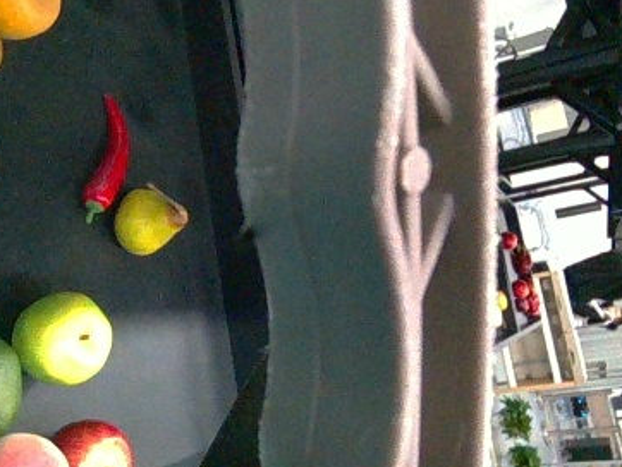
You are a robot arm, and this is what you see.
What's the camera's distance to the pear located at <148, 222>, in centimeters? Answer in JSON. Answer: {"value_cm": 74.2}
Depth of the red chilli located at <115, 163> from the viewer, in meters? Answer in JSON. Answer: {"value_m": 0.750}
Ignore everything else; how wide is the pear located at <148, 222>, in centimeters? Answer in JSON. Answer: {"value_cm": 7.5}
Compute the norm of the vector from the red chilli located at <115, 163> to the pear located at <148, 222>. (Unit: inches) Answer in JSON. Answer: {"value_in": 2.9}
